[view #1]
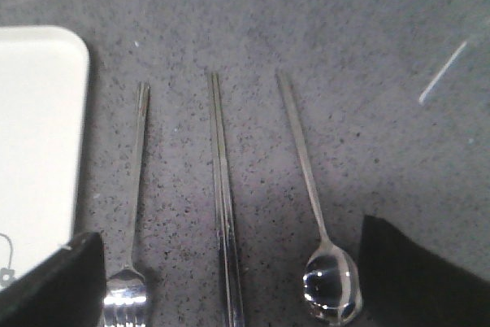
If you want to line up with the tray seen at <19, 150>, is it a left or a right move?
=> left
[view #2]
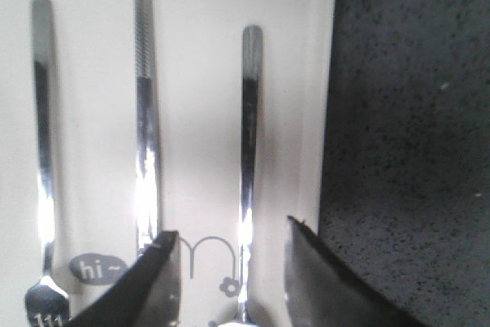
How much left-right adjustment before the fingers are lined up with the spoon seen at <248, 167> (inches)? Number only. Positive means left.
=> -0.3
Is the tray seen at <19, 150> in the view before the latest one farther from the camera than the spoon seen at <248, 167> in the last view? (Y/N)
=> Y
